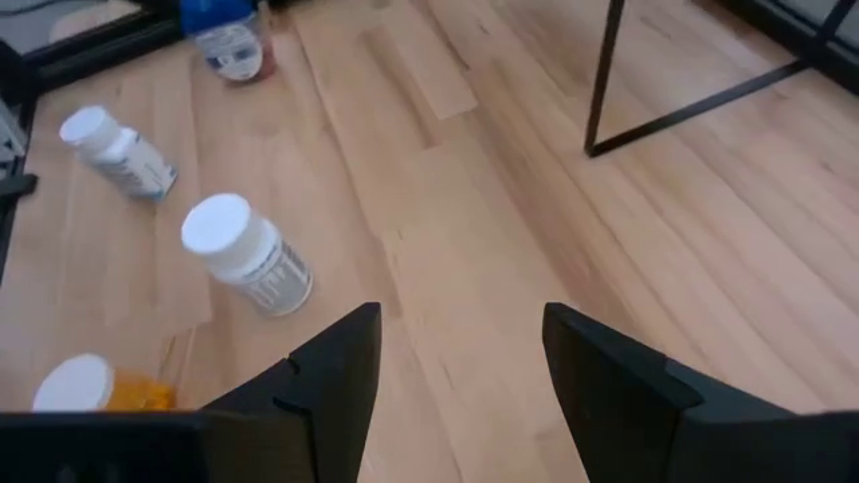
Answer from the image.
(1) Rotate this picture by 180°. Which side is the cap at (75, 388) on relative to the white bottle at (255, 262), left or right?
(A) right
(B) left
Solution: A
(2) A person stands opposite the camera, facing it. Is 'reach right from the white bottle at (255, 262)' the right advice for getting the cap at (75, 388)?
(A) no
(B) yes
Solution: B
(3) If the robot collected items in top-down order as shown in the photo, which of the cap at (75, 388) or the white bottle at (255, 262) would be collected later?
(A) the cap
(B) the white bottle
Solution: A
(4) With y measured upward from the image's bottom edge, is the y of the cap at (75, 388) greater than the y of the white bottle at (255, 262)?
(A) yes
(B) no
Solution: B
